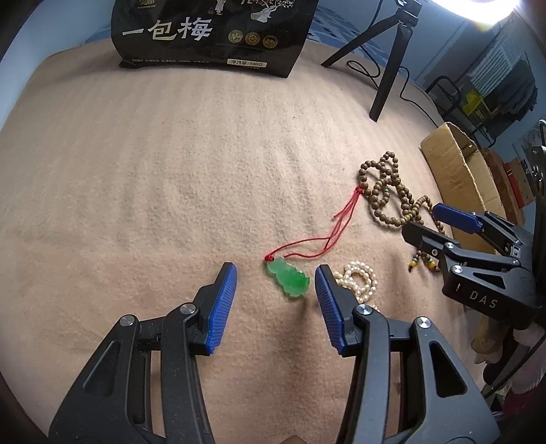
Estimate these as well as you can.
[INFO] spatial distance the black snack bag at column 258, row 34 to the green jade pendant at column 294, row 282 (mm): 244
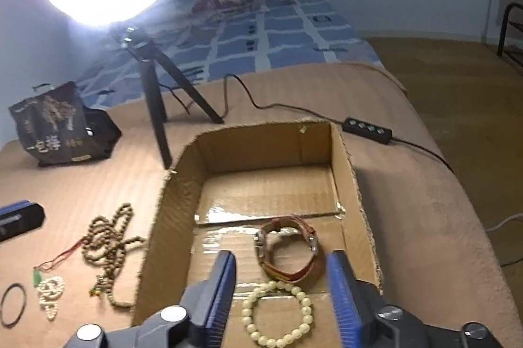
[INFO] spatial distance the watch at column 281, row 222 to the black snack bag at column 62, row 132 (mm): 424
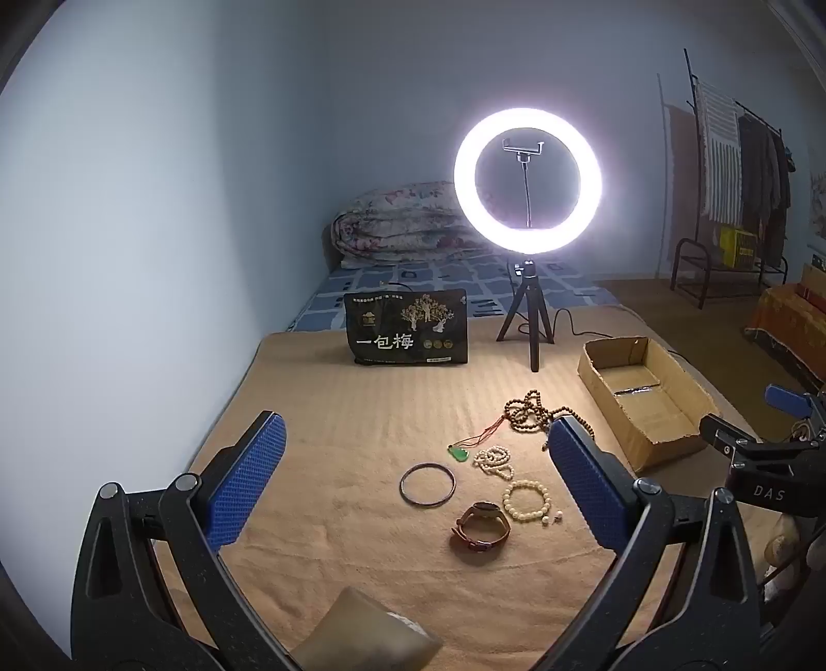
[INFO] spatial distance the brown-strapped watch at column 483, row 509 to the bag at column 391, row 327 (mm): 383
